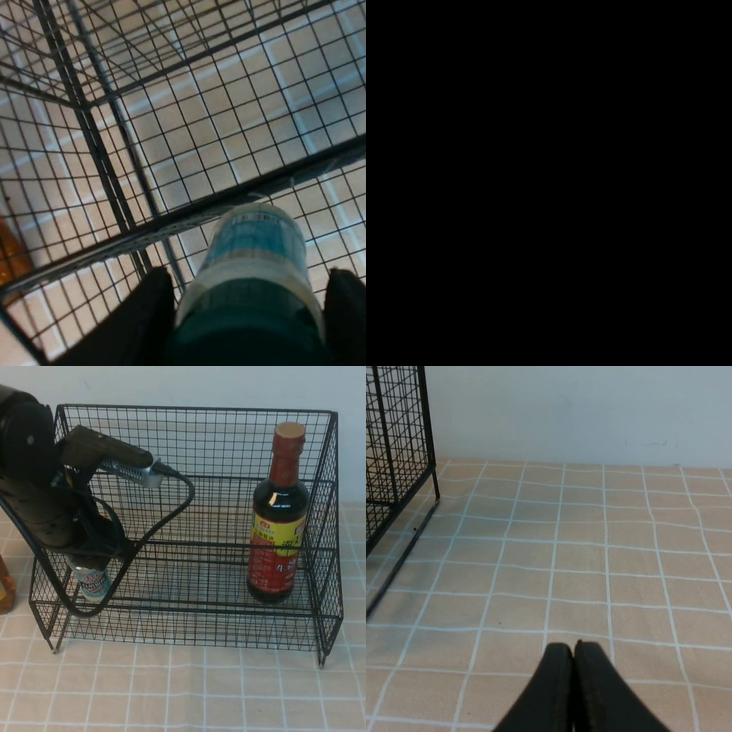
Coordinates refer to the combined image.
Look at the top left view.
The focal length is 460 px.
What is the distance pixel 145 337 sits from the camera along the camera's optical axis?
3.45 inches

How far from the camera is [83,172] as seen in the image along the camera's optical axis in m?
0.300

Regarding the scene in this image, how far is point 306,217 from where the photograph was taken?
0.873 ft

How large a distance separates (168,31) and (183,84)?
0.034m

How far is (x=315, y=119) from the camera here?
265mm

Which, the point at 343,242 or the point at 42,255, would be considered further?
the point at 42,255

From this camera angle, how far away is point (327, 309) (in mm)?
108

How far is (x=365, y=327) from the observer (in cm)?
8.3

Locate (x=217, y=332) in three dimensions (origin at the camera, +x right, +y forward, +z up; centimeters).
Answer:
(0.6, 8.4, -2.8)

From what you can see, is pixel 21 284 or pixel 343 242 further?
pixel 343 242

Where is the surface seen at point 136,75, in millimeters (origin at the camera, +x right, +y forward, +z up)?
(-28, 291, 67)

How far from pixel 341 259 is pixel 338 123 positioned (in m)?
0.080

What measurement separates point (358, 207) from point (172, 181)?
0.113 metres

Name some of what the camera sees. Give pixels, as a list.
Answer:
- shaker (253, 265)

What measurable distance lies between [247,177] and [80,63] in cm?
12.6

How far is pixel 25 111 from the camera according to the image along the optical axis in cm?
31.0

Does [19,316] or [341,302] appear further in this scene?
[19,316]

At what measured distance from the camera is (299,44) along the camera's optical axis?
268 millimetres
